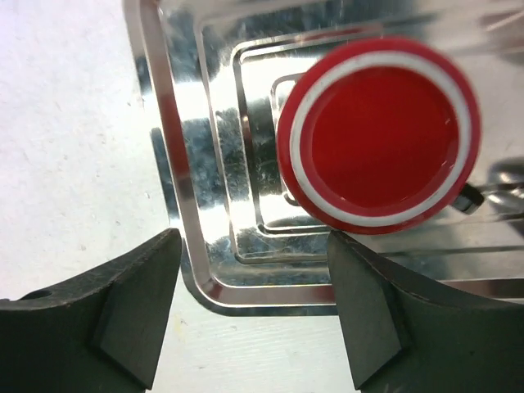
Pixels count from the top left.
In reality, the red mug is 82 millimetres wide.
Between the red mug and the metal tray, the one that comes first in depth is the red mug.
